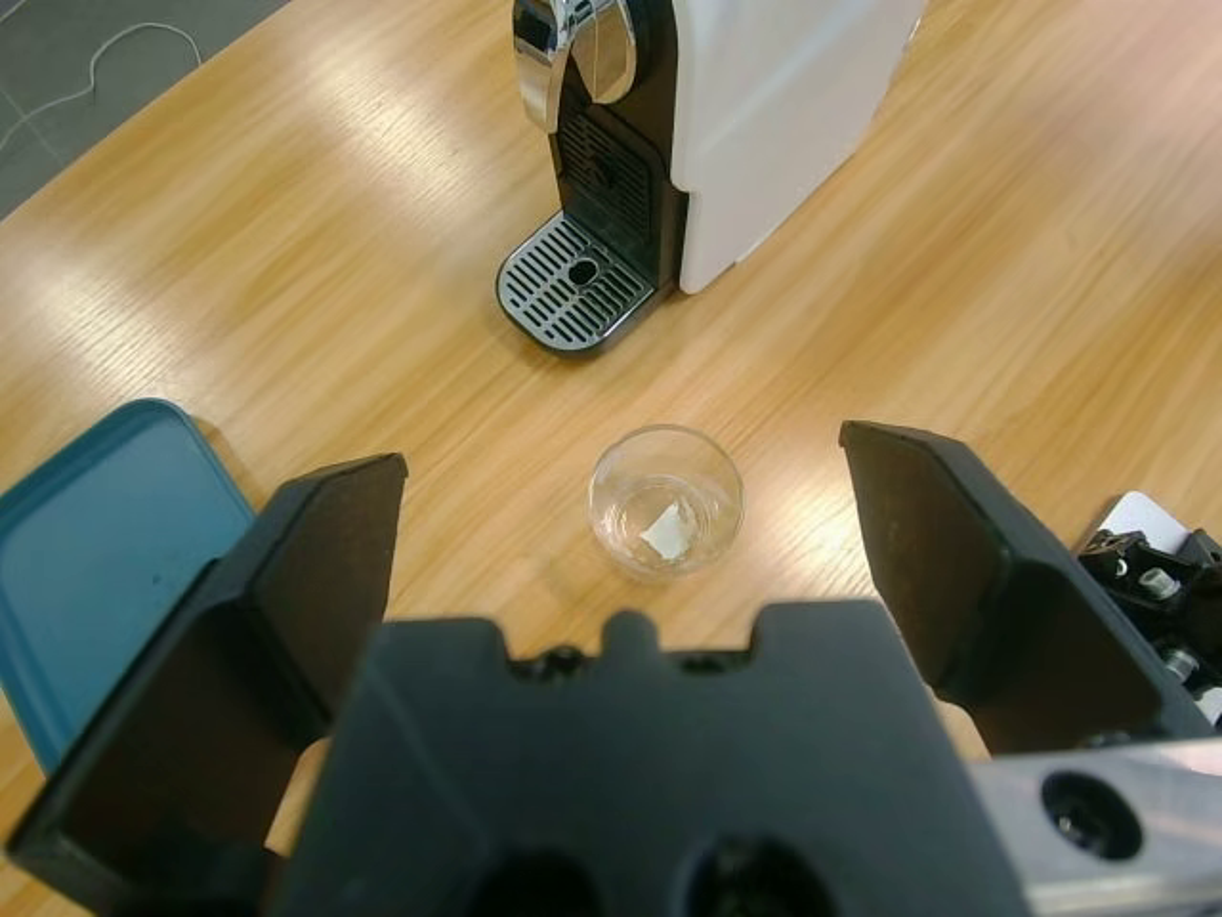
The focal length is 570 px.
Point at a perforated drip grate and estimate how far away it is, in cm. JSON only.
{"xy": [566, 287], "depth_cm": 35.0}
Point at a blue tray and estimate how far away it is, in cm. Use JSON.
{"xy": [117, 524], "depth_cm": 34.4}
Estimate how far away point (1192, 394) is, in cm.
35.1
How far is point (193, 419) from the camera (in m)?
0.361
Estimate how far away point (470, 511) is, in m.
0.344
